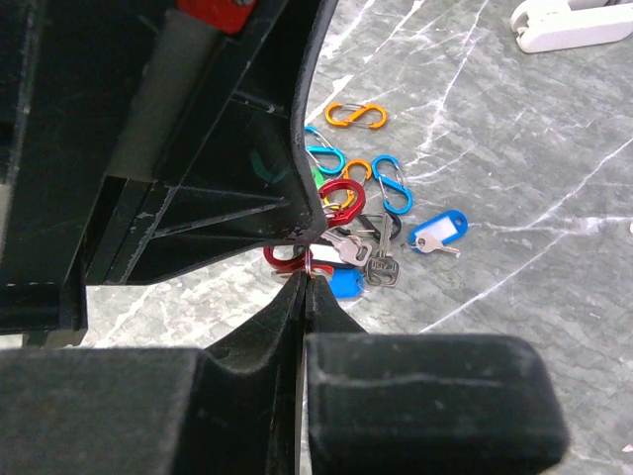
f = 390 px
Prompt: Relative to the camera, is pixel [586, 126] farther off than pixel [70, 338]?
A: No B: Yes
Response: B

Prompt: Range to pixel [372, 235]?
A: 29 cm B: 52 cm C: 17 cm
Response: A

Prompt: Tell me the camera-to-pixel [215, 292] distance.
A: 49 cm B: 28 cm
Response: B

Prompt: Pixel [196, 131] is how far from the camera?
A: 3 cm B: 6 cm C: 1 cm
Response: B

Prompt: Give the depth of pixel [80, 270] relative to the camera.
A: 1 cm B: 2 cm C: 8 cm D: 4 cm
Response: C

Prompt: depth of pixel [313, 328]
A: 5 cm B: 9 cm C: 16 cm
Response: B

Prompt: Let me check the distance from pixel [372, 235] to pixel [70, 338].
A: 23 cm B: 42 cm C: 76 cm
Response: A

